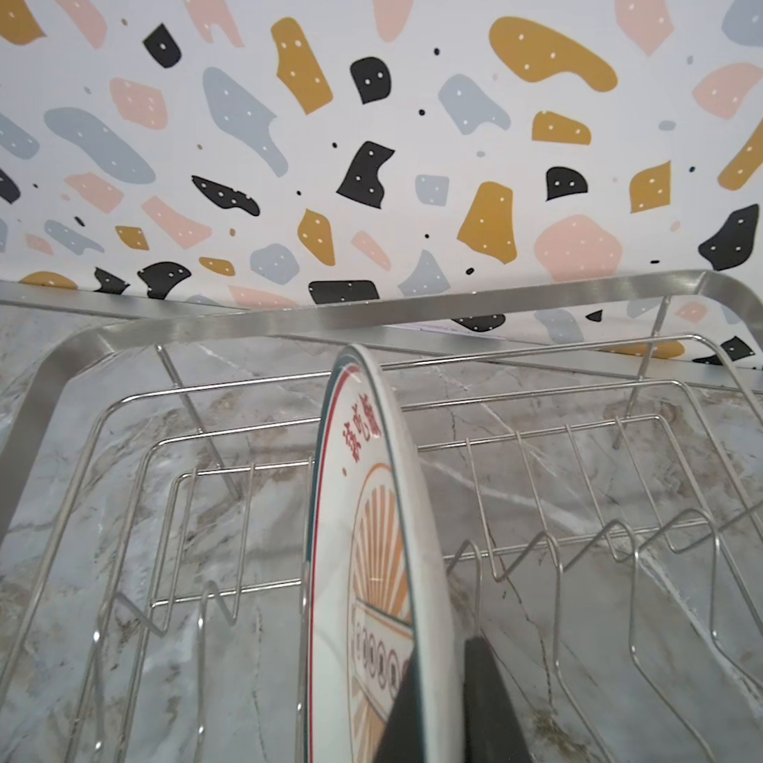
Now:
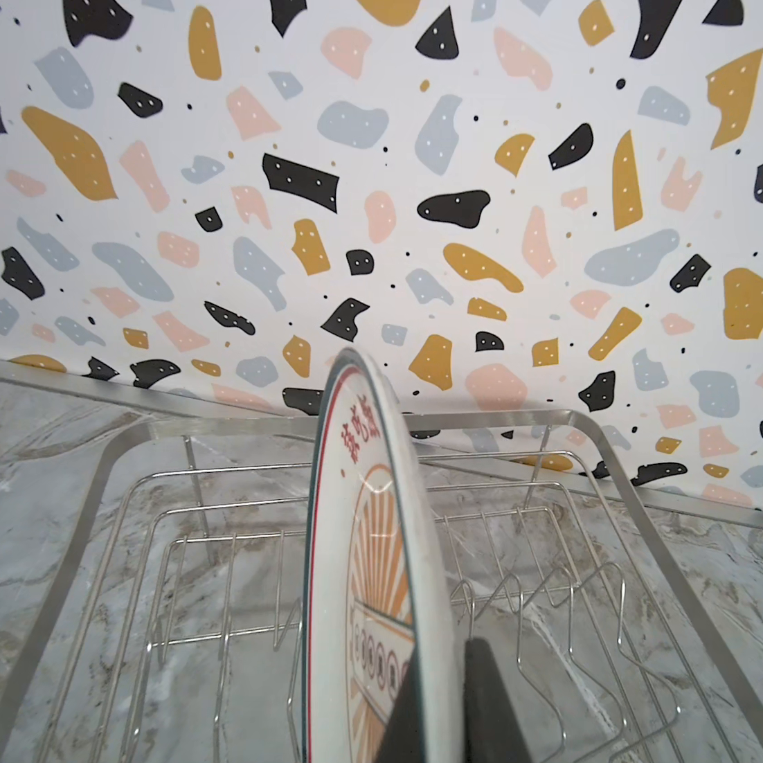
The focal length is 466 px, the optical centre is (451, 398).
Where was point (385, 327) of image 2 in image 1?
[419, 181]
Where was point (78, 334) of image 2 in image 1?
[73, 241]
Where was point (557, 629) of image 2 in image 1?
[676, 569]
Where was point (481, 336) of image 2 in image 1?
[554, 175]
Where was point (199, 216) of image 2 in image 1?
[148, 43]
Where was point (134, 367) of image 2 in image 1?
[142, 275]
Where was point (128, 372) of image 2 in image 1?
[138, 281]
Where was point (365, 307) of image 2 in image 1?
[388, 153]
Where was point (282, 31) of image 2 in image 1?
out of view
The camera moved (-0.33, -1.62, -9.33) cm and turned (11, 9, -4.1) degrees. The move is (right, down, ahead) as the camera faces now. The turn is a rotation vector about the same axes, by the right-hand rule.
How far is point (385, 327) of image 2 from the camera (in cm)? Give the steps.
Match in image 1: (419, 181)
Lens distortion: small, but non-square pixels can throw off triangulation
Depth by eye: about 39.7 cm
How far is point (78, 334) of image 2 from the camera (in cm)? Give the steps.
Match in image 1: (73, 241)
Lens distortion: small, but non-square pixels can throw off triangulation
Depth by eye: about 42.0 cm
